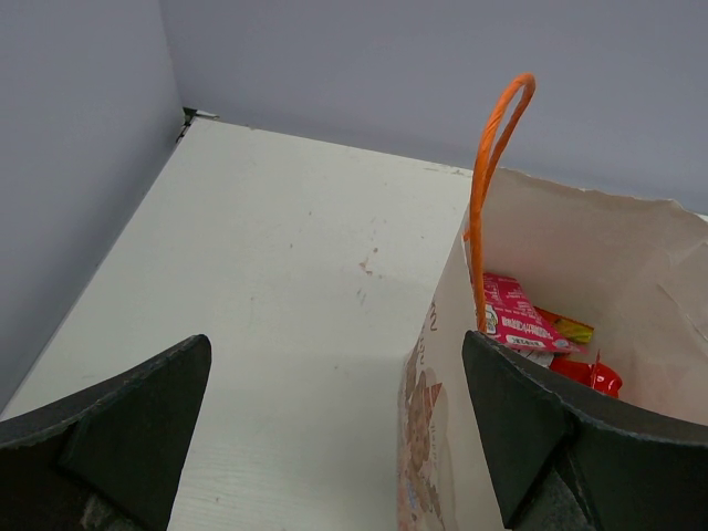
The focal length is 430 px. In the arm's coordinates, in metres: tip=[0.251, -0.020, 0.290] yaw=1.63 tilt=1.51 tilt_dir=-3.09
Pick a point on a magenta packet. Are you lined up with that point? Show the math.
Magenta packet: at (514, 315)
Going straight down, the gripper lands at: (309, 499)
Offset right in the picture: about 0.138 m
Offset up in the picture: about 0.094 m
Picture right, in the arm's axes = (cos(yaw), sin(yaw)) = (cos(1.63), sin(1.63)) = (-0.059, 0.998)
Picture up, in the arm's axes = (-sin(yaw), cos(yaw)) = (-0.998, -0.059)
Move = offset right * picture right + offset up * picture up = 0.138 * (-0.059, 0.998) + 0.094 * (-0.998, -0.059) = (-0.102, 0.132) m
Target = tip + move = (0.251, -0.020) + (-0.102, 0.132) = (0.149, 0.112) m
Length of the move = sqrt((-0.102)^2 + 0.132^2) = 0.167 m
Lined up (within 0.02 m)? 0.167 >= 0.02, so no
